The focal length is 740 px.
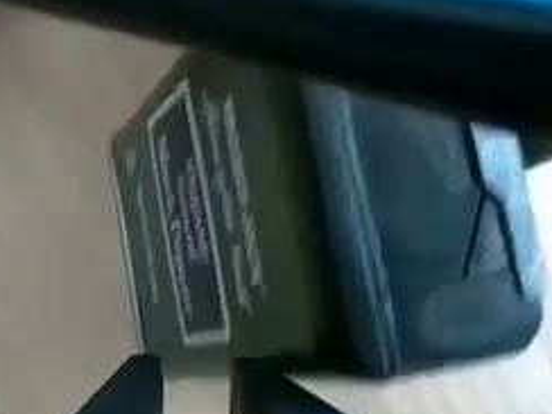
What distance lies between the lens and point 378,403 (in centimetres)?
17.6

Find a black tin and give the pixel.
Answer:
[424, 236]

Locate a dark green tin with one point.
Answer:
[209,225]

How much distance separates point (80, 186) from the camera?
153 mm

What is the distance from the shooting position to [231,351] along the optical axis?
3.94 inches

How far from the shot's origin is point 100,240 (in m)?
0.152

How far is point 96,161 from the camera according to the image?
15.5cm

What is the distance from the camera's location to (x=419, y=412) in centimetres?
18.1
